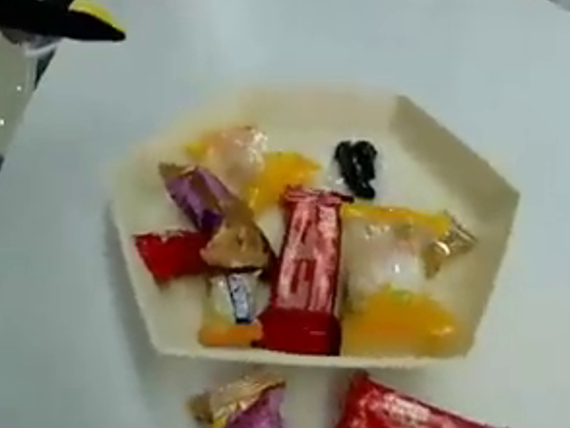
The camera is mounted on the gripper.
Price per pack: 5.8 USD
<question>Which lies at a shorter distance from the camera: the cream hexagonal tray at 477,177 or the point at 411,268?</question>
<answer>The point at 411,268.</answer>
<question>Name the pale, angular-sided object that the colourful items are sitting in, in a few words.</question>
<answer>a shallow tray</answer>
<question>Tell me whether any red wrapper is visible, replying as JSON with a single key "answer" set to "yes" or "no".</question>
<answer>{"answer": "yes"}</answer>
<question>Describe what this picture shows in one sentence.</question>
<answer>A shallow cream tray on a pale surface holds several wrapped snacks or sweets in red, yellow, purple and gold packaging along with a small black item, with more wrapped pieces lying just outside it.</answer>
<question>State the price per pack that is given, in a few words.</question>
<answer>5.8 USD</answer>
